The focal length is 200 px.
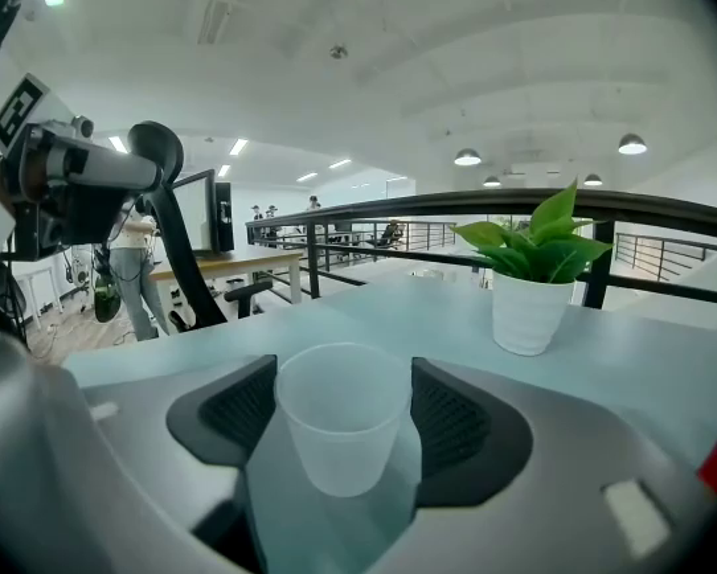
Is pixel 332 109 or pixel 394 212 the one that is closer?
pixel 394 212

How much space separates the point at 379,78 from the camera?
8.236 feet

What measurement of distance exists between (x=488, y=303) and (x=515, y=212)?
34.9cm

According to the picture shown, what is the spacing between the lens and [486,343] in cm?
26.1

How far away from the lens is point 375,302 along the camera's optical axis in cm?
42.8

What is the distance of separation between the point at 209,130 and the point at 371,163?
3058mm

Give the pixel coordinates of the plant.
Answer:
(533, 274)

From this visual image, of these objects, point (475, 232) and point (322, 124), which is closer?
point (475, 232)

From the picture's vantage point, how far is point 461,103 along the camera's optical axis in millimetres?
2968

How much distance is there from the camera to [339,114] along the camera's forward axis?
2755 millimetres

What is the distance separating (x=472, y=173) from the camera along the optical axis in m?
5.707

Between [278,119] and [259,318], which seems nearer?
[259,318]

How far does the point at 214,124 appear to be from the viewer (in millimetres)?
1668

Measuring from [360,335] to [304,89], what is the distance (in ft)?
12.223

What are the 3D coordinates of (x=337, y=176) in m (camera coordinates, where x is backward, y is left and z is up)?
(-5.705, 0.619, 3.474)

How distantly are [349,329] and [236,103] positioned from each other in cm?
321.3

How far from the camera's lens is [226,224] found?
1202mm

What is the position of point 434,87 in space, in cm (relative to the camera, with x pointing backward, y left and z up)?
(-264.2, -155.2, 373.6)
